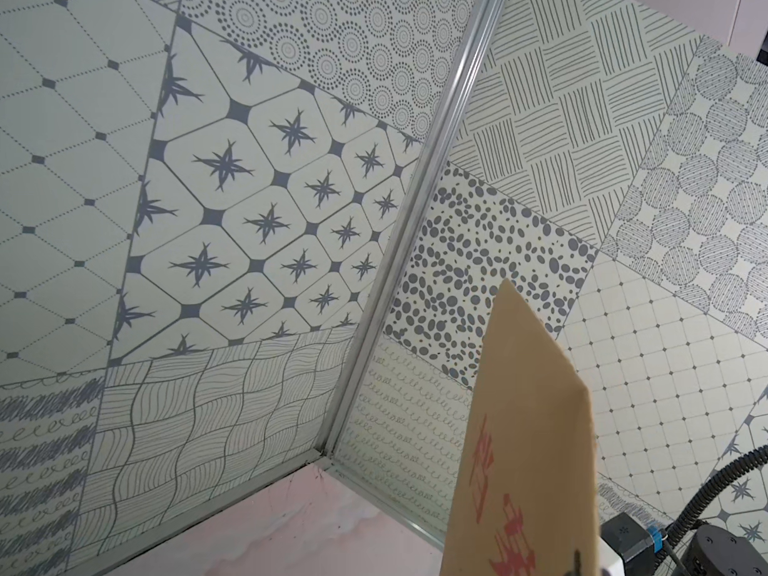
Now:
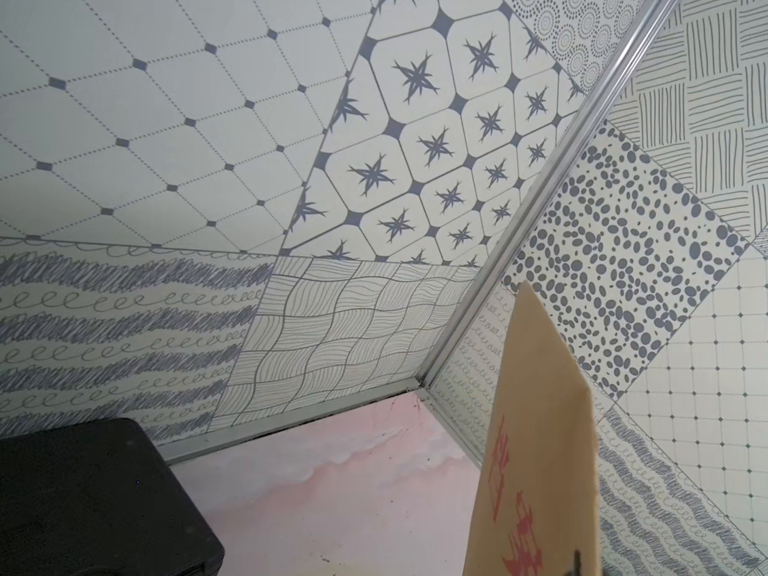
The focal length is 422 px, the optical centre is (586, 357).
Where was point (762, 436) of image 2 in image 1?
[649, 416]
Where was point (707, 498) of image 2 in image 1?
[617, 485]
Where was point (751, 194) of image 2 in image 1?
[589, 206]
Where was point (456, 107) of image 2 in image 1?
[280, 183]
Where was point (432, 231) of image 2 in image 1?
[289, 302]
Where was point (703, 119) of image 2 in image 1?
[533, 147]
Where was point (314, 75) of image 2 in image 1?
[101, 187]
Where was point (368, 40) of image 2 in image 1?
[156, 143]
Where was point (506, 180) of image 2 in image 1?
[359, 236]
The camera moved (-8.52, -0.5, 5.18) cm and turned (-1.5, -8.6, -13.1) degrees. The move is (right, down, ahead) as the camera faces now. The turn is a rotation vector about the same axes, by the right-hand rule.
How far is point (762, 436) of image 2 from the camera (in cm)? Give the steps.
Match in image 1: (649, 416)
Lens distortion: small
Corrected for the turn = (649, 416) rotated by (1.5, 8.6, 13.1) degrees = (700, 427)
Disparity in x = 700 - 762 = -62 px
Pixels from centre = 700 - 586 = 114 px
Depth = (focal length * move right - pixels from centre * move ahead) / disparity = (422 * (-8.52) - 114 * 5.18) / (-62) = (-3595.44 - 590.52) / (-62) = -4185.96 / (-62) = 67.5 cm
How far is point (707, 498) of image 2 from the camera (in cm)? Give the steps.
Match in image 1: (617, 485)
Lens distortion: small, but non-square pixels can throw off triangulation
Depth by eye: about 73.6 cm
